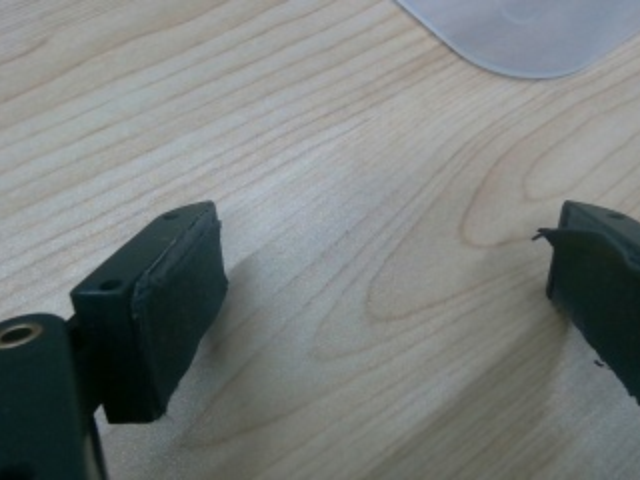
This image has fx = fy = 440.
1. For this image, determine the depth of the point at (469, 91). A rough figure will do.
125 millimetres
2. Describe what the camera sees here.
Two dark gripper fingers reach in from the left and right over a pale surface with a wood-grain pattern. Nothing is held between them. Part of a translucent, whitish object is visible at the top right.
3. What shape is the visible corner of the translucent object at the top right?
Rounded
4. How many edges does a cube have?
Twelve edges
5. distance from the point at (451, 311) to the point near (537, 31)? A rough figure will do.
98 millimetres
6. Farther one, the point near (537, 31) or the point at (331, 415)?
the point near (537, 31)
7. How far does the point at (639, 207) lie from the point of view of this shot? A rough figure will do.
107 millimetres
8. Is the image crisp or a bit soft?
It is a bit soft, with fine details slightly blurred.
